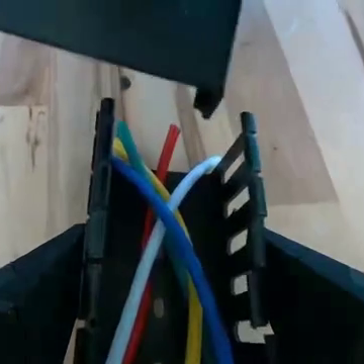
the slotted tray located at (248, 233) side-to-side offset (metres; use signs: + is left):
-0.025
